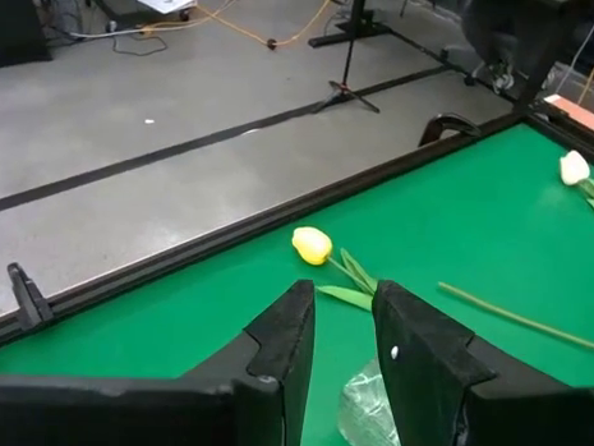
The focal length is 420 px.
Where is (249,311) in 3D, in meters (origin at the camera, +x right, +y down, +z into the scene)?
(-0.048, 0.089, 0.414)

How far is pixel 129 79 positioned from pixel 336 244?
221.6 cm

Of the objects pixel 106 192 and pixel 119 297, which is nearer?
pixel 119 297

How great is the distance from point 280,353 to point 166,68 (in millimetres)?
2659

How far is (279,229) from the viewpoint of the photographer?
49.4cm

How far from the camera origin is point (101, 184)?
170.3 centimetres

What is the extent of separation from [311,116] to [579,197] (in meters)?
1.749

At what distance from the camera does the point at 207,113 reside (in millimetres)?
2156

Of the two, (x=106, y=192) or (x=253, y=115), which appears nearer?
(x=106, y=192)

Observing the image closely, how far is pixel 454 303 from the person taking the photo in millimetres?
448

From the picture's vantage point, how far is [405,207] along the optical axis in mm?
549

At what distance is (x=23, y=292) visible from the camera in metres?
0.369

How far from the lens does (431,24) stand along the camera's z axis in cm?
333.8

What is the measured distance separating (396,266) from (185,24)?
289.9cm

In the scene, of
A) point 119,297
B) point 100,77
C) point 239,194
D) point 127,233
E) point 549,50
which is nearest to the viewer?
point 119,297

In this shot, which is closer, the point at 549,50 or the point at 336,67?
the point at 549,50

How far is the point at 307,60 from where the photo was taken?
2.709 metres

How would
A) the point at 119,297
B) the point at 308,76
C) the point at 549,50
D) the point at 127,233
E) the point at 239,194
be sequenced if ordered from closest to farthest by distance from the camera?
1. the point at 119,297
2. the point at 127,233
3. the point at 239,194
4. the point at 549,50
5. the point at 308,76

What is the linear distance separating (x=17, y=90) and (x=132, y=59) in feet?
2.106

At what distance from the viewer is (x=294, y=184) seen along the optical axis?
5.993 ft

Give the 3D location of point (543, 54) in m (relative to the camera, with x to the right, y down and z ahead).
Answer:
(1.246, -0.852, 2.093)

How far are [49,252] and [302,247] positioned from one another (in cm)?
132.5

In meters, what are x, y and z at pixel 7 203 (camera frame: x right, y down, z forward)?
(-1.117, -0.073, 1.580)
